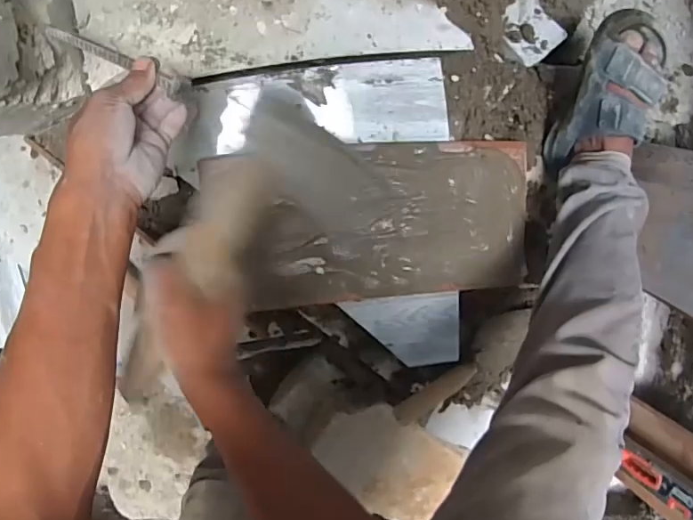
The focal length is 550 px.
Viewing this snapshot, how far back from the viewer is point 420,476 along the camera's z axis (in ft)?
3.069

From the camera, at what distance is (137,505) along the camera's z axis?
118.7cm

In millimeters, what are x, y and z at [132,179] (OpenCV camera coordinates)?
(-135, -56, 332)

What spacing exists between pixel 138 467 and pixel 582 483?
1.089m

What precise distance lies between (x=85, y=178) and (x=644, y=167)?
2.921 feet

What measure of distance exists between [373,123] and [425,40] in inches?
5.36

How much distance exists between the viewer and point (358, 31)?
20.63 inches

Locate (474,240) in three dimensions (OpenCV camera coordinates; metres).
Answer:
(0.163, -0.029, 0.690)

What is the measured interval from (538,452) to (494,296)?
1.186 feet

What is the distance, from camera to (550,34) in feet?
2.105

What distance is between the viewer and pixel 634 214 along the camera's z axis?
579 mm

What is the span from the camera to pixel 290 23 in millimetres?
510

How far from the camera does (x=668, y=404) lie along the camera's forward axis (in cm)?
96.7

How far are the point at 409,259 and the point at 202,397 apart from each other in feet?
1.248

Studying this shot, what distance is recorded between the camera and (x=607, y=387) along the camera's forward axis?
0.425 meters

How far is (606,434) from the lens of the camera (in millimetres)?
398

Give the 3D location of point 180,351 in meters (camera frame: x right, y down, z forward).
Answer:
(-0.113, 0.061, 0.357)
